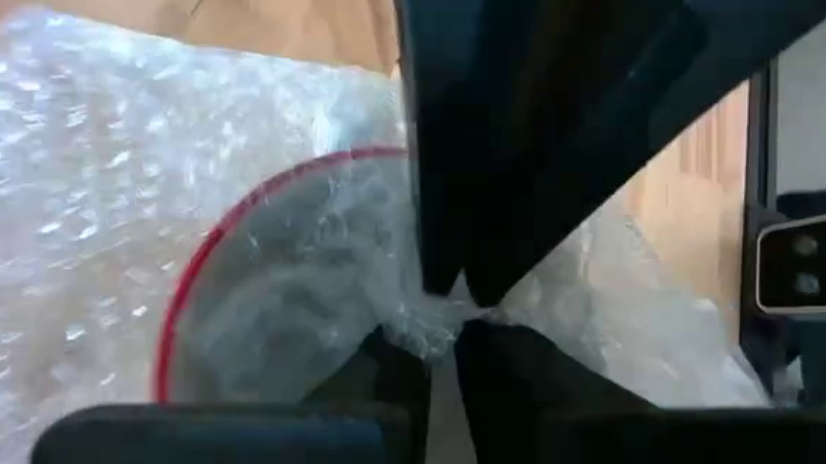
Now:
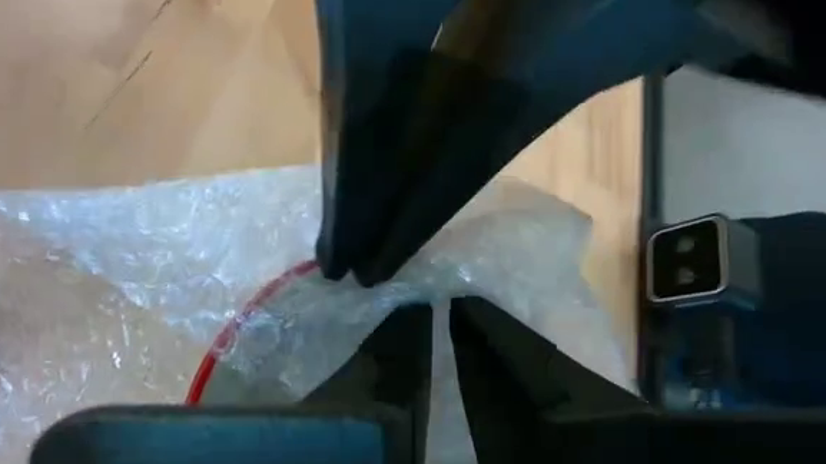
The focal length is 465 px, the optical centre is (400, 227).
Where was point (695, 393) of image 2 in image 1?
hidden
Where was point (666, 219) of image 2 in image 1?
[775, 209]
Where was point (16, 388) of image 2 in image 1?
hidden
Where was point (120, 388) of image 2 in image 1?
hidden
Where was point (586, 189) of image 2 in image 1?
[676, 178]
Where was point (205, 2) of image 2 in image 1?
out of view
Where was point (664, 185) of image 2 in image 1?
[774, 167]
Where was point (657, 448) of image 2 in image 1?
on the gripper
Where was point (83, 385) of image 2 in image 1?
hidden
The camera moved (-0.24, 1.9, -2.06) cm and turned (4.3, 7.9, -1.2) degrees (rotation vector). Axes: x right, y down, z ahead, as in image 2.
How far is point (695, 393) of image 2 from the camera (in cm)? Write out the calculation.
In image 1: hidden, so can't triangulate
Estimated depth ≈ 24.0 cm
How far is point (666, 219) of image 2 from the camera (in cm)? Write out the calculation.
In image 1: (775, 209)
Lens distortion: small
With the camera's turn undone = (775, 209) rotated by (-4.3, -7.9, 1.2) degrees = (679, 251)
Disparity in y = 251 − 219 = 32 px
Pixels from centre = 251 − 227 = 24 px
Depth = (focal length × move down − pixels from centre × move ahead) / disparity = (465 × 1.9 − 24 × (-2.06)) / 32 = (883.5 − (-49.44)) / 32 = 932.94 / 32 = 29.2 cm
